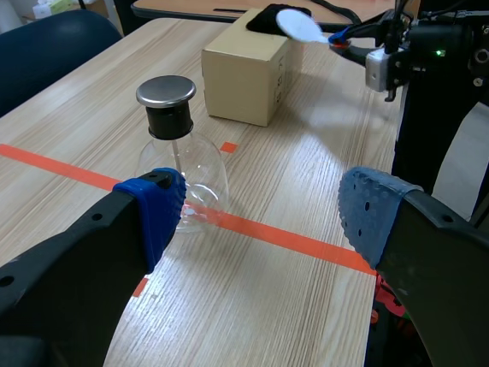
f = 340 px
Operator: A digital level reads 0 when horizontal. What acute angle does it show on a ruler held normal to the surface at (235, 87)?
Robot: Approx. 1°
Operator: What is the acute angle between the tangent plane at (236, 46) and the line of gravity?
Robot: Approx. 89°
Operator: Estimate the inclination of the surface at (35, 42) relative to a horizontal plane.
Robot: Approx. 42°
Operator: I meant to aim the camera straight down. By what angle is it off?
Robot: Approx. 44°
